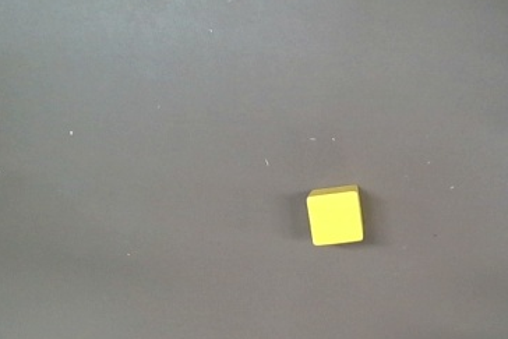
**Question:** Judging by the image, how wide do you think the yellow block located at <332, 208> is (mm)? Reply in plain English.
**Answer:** The yellow block located at <332, 208> measures 49 mm across.

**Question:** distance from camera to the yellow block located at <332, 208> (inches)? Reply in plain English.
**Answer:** The yellow block located at <332, 208> appears at a camera distance of 20.6 in.

